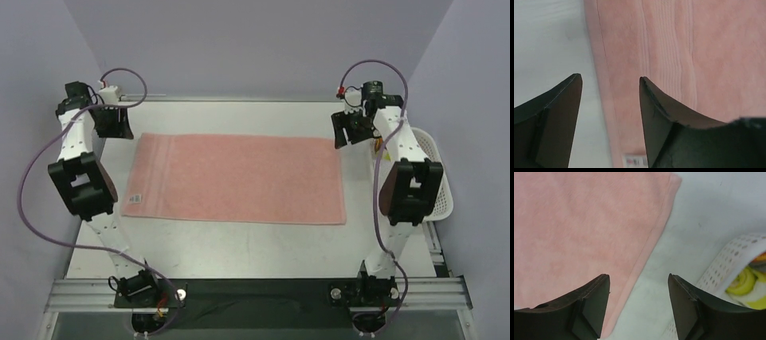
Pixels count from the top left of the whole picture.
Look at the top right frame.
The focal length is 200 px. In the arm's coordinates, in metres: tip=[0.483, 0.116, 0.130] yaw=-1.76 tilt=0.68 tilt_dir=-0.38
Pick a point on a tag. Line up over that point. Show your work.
Tag: at (632, 161)
Going straight down, the gripper lands at: (600, 52)
Offset right in the image ≈ 0.047 m
Offset up in the image ≈ -0.169 m
Image right, in the arm's axes = (cos(yaw), sin(yaw)) = (cos(-1.76), sin(-1.76)) = (-0.188, -0.982)
Image up, in the arm's axes = (-sin(yaw), cos(yaw)) = (0.982, -0.188)
Move = offset right × image right + offset up × image up = 0.047 × (-0.188, -0.982) + (-0.169) × (0.982, -0.188) = (-0.175, -0.014) m
New position = tip + move = (0.483, 0.116) + (-0.175, -0.014) = (0.308, 0.102) m
Distance to move = √((-0.175)² + (-0.014)²) = 0.176 m
Lined up to begin with (within 0.02 m)? 0.176 ≥ 0.02, so no
